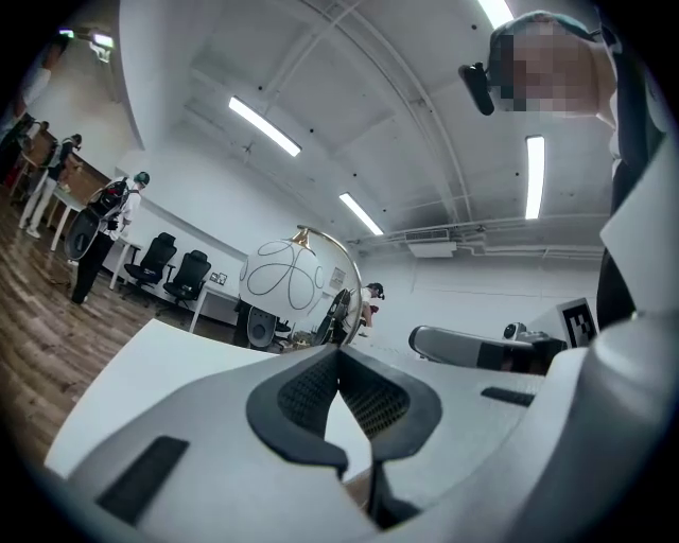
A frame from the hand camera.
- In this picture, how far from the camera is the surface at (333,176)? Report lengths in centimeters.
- It's about 272.9 centimeters away.
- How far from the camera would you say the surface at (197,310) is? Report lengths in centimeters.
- It's 168.0 centimeters away.
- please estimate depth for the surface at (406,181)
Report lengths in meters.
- Around 2.410 meters.
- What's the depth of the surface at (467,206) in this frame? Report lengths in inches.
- Roughly 87.4 inches from the viewpoint.
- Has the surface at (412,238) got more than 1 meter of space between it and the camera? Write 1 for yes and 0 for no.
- 1
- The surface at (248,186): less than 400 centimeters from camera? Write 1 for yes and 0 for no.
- 1
